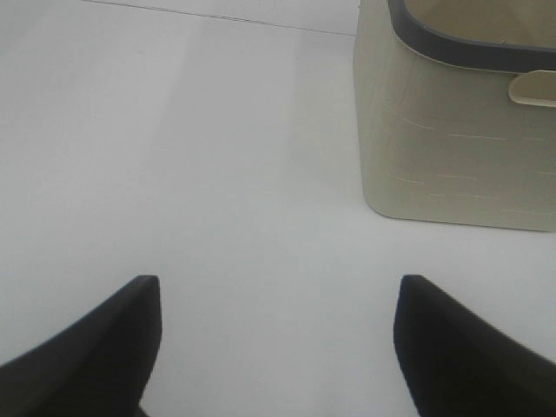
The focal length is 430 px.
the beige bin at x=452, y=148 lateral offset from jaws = 14.9 centimetres right
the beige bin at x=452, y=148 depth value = 36.3 centimetres
